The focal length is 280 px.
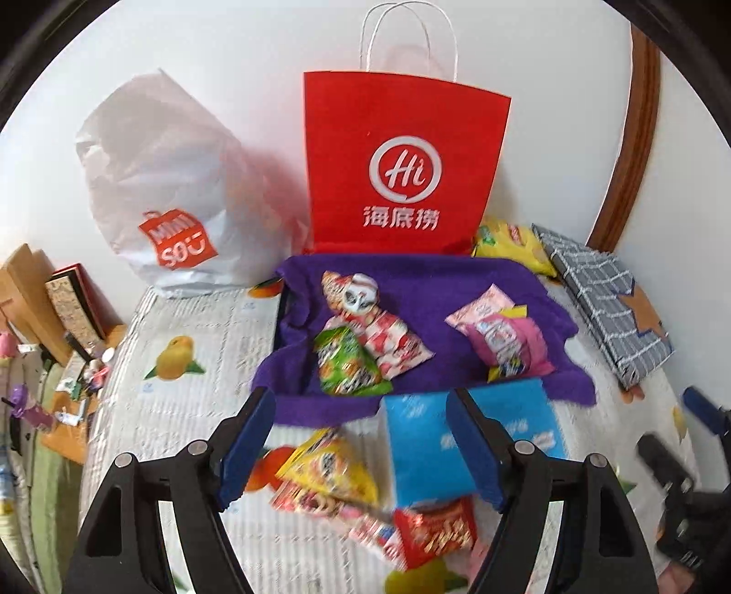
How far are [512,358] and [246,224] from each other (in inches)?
12.60

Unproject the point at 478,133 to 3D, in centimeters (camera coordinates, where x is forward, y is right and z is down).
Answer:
(24.7, 13.3, -20.8)

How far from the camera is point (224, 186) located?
0.808ft

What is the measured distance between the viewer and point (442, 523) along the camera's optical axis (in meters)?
0.166

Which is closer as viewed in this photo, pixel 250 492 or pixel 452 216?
pixel 250 492

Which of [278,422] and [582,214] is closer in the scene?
[278,422]

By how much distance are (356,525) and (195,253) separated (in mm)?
330

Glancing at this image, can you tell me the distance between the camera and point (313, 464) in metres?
0.189

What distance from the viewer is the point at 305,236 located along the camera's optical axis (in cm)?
41.7

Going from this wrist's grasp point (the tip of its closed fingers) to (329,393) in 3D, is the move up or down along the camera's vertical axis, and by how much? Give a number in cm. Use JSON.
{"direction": "down", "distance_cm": 3.3}

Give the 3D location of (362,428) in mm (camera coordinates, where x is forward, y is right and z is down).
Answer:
(247, 1, 103)

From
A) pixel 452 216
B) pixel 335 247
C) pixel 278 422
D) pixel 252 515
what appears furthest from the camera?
pixel 335 247

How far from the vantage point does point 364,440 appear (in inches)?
9.42

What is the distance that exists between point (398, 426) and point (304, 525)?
0.393 feet

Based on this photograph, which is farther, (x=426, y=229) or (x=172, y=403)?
(x=426, y=229)

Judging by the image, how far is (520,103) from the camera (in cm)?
31.1

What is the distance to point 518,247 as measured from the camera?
406mm

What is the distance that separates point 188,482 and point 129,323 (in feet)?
1.302

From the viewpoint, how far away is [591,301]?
0.321 m

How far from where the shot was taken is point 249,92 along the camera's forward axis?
0.915 ft

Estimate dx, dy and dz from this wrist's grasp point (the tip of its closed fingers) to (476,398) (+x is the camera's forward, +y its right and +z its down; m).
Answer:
(0.075, 0.093, 0.030)

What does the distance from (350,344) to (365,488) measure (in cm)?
12.1

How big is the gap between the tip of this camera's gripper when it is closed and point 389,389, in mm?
145

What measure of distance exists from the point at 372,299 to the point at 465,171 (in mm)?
194

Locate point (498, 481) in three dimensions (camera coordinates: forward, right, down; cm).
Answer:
(6.1, 3.8, 4.5)

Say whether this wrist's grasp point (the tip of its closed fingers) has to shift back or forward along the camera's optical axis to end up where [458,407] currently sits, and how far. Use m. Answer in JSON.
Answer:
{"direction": "back", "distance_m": 0.030}

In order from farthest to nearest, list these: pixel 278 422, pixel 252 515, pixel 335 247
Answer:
pixel 335 247, pixel 278 422, pixel 252 515
